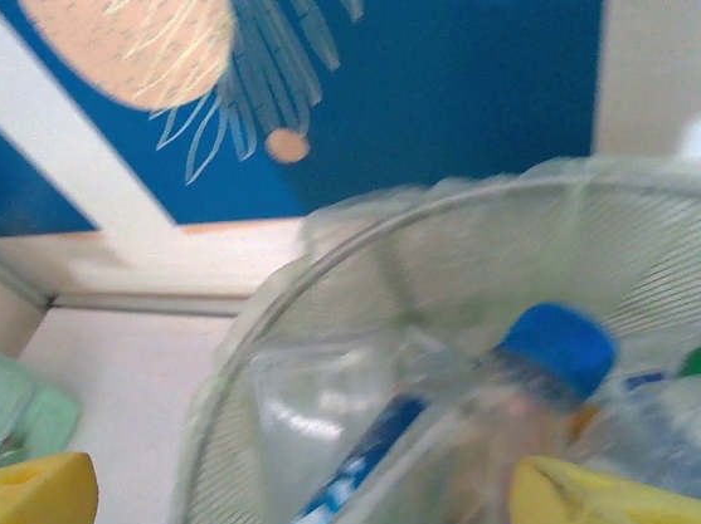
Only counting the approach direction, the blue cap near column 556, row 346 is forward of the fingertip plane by 55 mm.
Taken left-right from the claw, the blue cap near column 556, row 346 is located 74 mm to the right.
